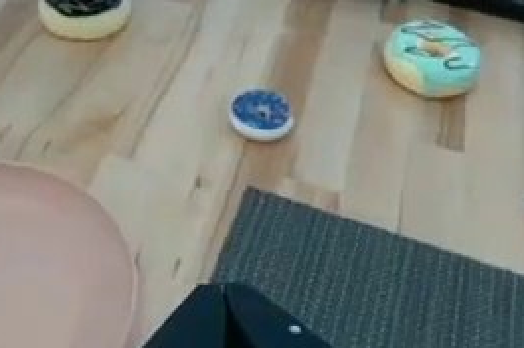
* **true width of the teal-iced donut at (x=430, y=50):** 0.082 metres
